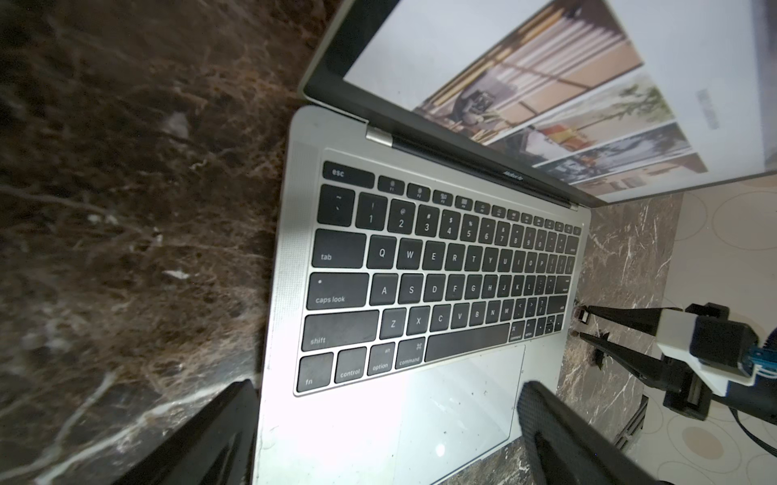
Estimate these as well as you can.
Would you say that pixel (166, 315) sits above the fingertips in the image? yes
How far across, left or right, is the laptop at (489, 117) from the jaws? 4.6 centimetres right
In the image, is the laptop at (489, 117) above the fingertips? yes
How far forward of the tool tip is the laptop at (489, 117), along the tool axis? 6.8 centimetres
